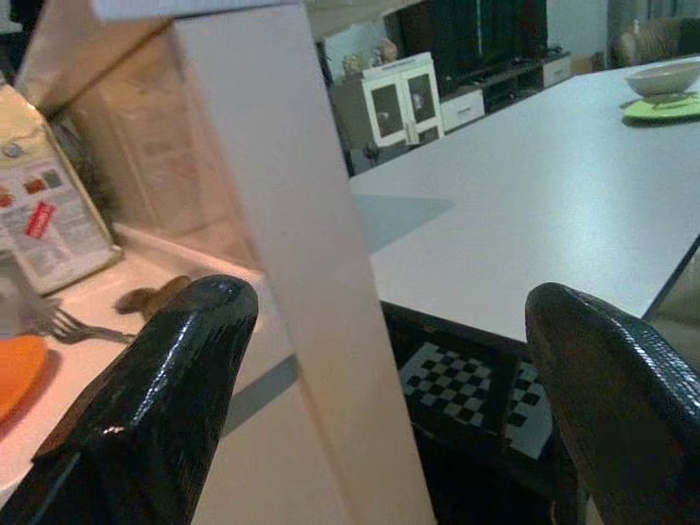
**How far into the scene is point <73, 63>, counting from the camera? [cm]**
28.7 cm

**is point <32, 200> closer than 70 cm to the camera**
Yep

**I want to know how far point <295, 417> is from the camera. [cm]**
35.0 cm

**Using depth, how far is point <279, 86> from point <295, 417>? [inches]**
9.6 in

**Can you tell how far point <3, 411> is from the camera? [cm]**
29.9 cm

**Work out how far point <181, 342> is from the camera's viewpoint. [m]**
0.070 m

